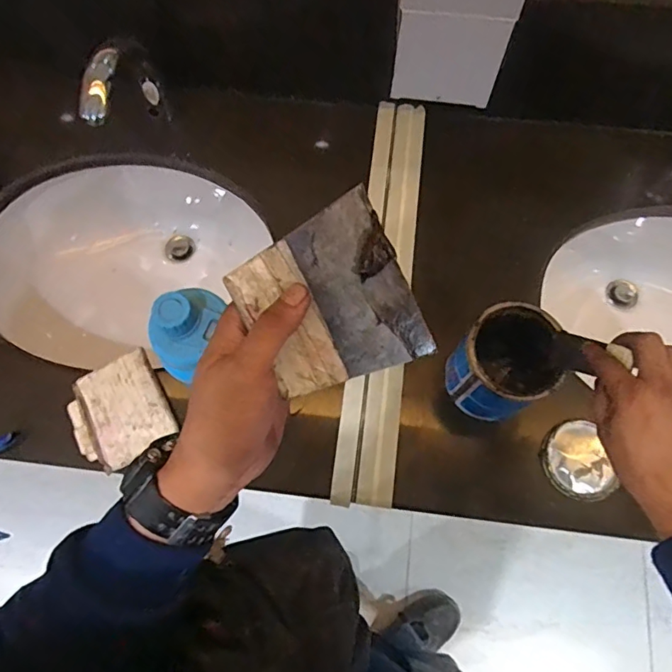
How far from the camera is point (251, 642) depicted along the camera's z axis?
31.7cm

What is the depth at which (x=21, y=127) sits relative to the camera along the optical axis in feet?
2.444

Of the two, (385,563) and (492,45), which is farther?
(385,563)

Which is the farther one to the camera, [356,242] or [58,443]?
[58,443]

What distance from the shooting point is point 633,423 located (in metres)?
0.402

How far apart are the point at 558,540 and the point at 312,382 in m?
1.337

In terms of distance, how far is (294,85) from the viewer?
0.851m

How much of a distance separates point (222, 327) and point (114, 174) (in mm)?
657

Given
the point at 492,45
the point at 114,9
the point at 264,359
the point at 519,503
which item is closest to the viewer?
the point at 264,359

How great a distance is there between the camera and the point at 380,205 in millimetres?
743

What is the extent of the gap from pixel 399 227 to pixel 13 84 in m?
0.602

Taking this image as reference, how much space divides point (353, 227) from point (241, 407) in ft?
0.417

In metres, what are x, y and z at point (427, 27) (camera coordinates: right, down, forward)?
(0.098, -0.329, 0.542)

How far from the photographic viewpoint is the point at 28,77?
744 mm

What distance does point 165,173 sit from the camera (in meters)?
0.875

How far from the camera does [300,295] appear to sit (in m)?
0.294

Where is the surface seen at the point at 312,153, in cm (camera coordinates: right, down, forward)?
(-4.3, -32.7, 90.9)

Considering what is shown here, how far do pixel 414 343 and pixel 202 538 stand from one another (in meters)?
0.179

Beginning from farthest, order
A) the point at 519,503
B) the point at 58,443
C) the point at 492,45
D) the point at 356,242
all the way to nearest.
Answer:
the point at 58,443, the point at 519,503, the point at 492,45, the point at 356,242

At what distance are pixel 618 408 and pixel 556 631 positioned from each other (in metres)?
1.206

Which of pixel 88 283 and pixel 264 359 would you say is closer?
pixel 264 359

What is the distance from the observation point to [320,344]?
1.022 feet

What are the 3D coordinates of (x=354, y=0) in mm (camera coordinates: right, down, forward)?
(28, -522, 790)
